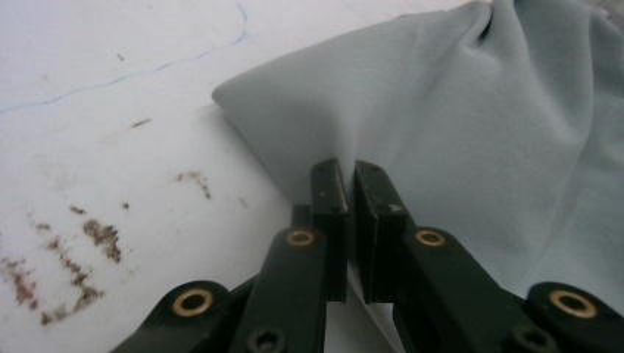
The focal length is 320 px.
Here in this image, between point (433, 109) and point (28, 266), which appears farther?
point (433, 109)

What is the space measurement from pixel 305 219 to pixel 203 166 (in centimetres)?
5.4

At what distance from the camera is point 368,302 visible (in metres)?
0.081

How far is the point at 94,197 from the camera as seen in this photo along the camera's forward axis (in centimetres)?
10.3

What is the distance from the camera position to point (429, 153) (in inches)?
4.88

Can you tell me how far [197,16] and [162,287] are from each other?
0.463 ft

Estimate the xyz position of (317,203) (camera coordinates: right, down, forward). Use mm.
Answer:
(1, 6, 79)

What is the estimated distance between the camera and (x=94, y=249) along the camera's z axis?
0.095 meters

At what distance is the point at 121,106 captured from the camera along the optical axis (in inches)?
4.94

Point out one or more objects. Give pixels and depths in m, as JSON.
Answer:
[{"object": "cloth", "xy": [471, 125], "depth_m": 0.132}]

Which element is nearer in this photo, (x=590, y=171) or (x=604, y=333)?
(x=604, y=333)

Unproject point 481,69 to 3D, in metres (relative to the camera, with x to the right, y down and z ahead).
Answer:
(0.079, -0.050, 0.149)

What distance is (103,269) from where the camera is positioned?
0.093 meters

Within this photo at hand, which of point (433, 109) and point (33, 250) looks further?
point (433, 109)

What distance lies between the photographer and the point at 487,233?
4.43 inches

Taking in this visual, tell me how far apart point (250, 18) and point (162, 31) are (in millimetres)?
50

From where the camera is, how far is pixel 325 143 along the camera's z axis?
10.6 centimetres

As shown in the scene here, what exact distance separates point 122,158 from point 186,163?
2.1 centimetres
